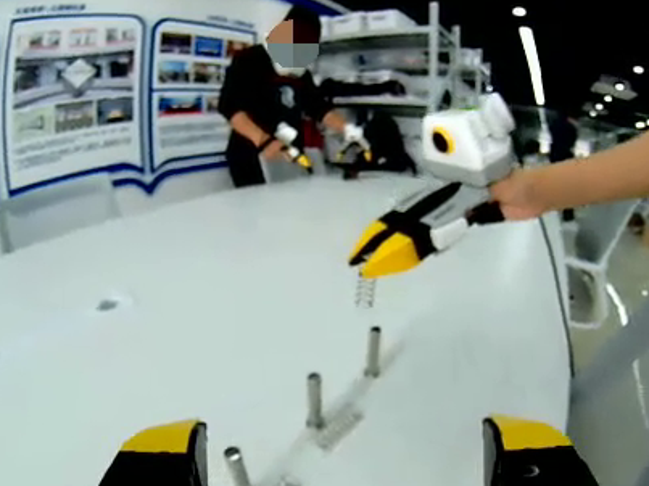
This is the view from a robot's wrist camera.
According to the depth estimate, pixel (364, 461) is 231 millimetres from the camera.
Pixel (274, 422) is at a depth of 271 millimetres.
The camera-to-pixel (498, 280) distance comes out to 556 millimetres.
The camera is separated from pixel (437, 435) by 253 millimetres.
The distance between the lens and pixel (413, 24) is 2384 millimetres.
